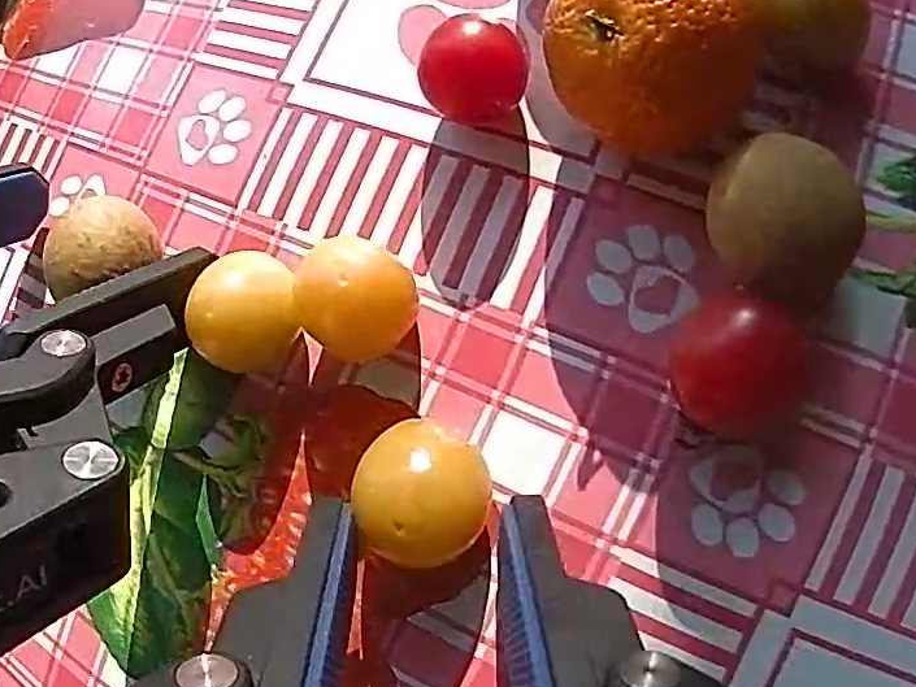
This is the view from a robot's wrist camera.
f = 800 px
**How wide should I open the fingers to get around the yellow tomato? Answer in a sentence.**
It's about 0.022 m across.

